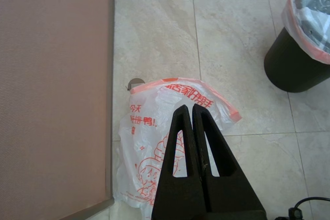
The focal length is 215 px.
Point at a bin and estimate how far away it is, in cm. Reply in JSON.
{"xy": [291, 70], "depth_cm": 64.9}
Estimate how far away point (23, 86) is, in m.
0.297
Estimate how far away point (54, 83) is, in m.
0.373
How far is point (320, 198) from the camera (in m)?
0.667
